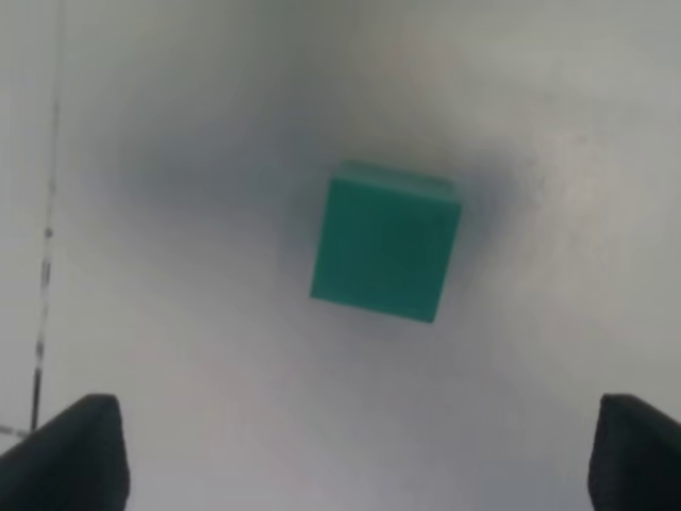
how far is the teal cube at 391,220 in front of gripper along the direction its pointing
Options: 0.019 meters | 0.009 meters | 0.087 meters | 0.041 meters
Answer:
0.087 meters
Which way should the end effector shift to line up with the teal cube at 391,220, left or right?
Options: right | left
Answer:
right
